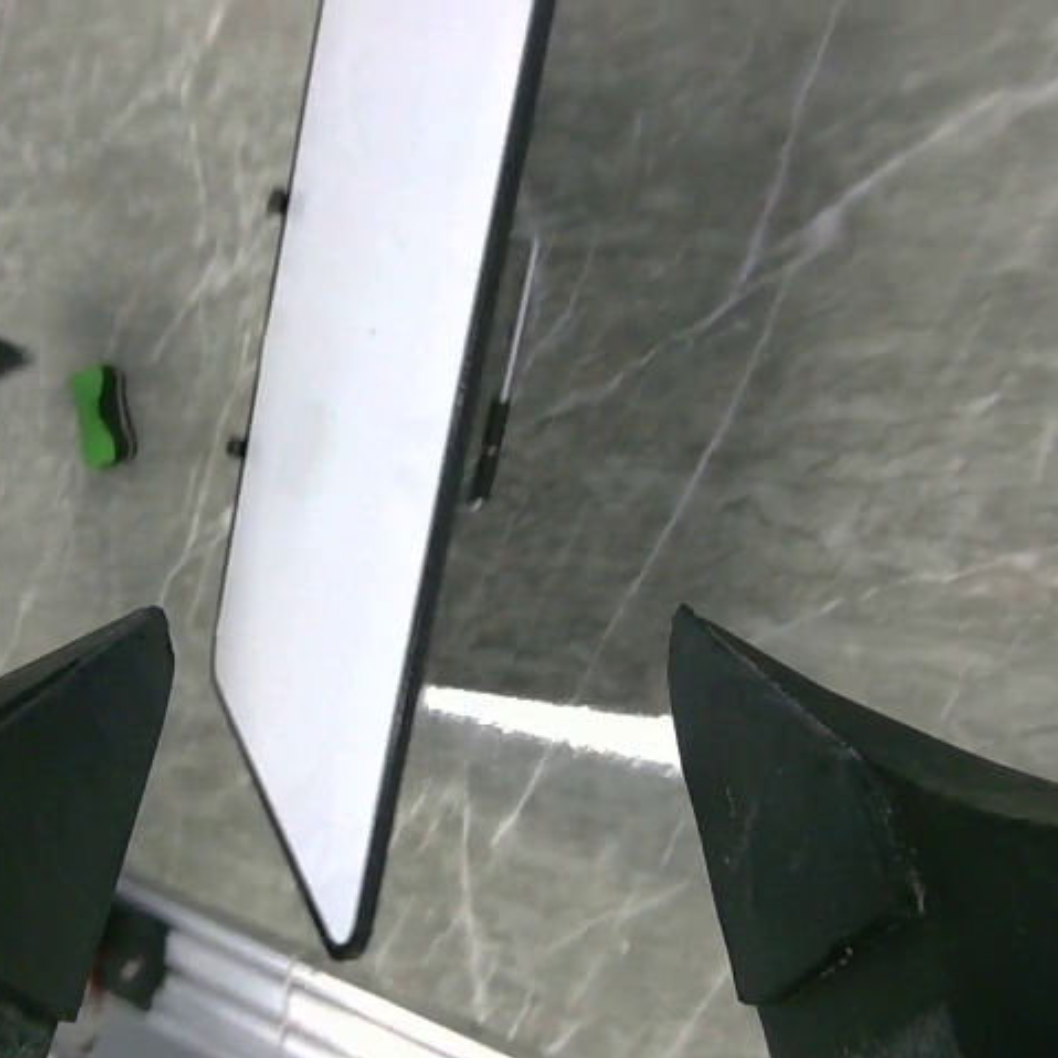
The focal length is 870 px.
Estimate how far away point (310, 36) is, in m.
0.531
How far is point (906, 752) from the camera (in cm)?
8.8
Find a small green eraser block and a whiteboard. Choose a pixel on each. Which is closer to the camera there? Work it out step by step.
Small green eraser block: pixel (98, 387), depth: about 60.1 cm
Whiteboard: pixel (420, 89), depth: about 31.7 cm
Depths: 31.7 < 60.1
Closer to the camera: whiteboard
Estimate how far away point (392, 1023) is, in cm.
50.9
